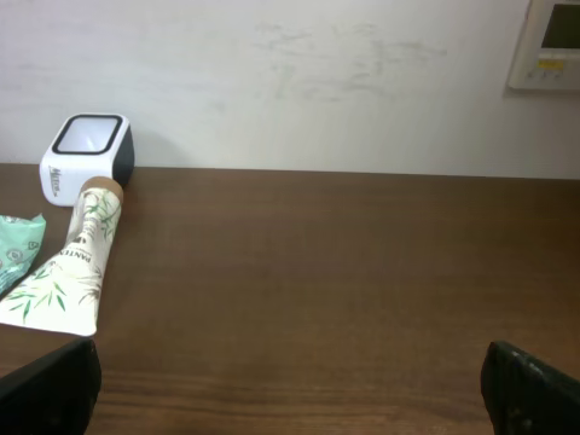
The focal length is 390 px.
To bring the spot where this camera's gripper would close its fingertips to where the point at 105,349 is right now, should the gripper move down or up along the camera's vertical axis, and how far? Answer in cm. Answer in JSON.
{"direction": "down", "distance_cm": 7.0}

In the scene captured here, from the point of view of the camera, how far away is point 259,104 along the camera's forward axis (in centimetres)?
58.1

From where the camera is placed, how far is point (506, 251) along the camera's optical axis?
451mm

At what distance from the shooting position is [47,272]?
12.91 inches

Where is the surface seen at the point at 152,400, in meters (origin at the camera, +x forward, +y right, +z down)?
(0.270, -0.095, 0.127)

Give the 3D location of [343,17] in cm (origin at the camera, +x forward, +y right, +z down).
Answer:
(52.4, 7.2, -26.9)

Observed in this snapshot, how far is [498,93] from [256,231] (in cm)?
41.3

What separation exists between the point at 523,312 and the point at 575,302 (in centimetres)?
6.2

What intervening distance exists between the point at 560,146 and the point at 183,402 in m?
0.654

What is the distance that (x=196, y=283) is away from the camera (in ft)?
1.254

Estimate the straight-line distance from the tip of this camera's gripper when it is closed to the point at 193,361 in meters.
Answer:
0.230

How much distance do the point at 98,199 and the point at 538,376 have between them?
0.429 meters

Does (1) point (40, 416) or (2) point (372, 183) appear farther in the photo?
(2) point (372, 183)

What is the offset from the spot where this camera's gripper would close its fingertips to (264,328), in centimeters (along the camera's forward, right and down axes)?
(23.9, -2.2, 6.0)

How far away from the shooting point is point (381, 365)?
0.304 meters

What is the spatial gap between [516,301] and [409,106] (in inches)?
12.77

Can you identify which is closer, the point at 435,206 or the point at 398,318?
the point at 398,318

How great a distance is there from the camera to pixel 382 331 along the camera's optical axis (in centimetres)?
33.5

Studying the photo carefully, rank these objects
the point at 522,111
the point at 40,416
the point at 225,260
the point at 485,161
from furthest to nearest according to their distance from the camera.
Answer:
the point at 485,161 → the point at 522,111 → the point at 225,260 → the point at 40,416

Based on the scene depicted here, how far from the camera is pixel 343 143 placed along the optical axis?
24.10 inches

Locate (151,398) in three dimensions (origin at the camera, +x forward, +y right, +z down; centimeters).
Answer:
(27.2, -9.6, 12.6)

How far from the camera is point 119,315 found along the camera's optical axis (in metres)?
0.339

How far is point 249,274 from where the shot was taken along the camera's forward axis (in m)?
0.397

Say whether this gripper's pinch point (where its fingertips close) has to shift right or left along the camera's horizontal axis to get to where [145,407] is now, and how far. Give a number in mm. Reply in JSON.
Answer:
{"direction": "left", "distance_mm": 98}

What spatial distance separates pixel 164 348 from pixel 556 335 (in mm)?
333

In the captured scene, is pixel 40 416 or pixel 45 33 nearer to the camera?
pixel 40 416

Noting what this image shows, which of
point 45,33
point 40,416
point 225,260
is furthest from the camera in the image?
point 45,33
